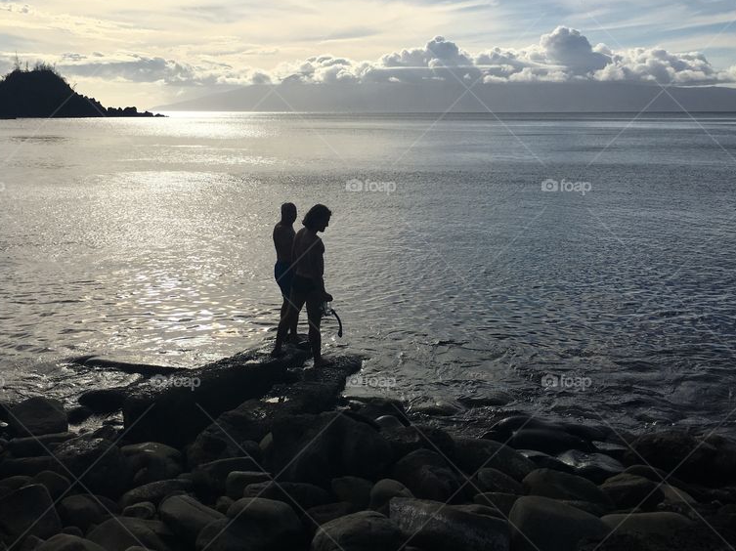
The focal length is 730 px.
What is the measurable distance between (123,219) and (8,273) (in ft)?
37.6

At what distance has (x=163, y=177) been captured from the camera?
54192 millimetres

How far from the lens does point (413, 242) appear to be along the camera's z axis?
2553 centimetres

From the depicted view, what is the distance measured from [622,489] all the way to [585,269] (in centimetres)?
1346

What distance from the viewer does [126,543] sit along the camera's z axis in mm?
7261

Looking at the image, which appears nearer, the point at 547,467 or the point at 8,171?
the point at 547,467

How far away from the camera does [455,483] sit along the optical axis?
8639 mm

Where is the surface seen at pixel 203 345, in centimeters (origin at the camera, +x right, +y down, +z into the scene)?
(-322, 137, 1420)

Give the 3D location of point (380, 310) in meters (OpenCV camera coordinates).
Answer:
(0.29, 0.80, 16.93)

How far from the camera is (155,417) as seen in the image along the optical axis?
1046 cm

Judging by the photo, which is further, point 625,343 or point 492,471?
point 625,343

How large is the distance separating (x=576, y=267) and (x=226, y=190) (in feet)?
88.4

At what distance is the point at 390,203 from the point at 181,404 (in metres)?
26.4

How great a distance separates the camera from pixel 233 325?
15.5m

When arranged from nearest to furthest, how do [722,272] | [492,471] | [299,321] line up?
[492,471], [299,321], [722,272]

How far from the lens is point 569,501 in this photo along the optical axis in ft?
27.5

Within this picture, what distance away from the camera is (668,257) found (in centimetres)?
2356

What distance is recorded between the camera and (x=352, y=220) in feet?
100

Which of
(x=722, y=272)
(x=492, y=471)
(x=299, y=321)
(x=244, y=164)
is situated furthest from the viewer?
(x=244, y=164)

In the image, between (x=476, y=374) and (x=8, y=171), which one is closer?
(x=476, y=374)

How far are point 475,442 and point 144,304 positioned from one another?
1007cm

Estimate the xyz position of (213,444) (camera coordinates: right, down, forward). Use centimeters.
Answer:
(-208, 226, 979)

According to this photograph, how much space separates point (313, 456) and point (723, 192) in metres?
39.3
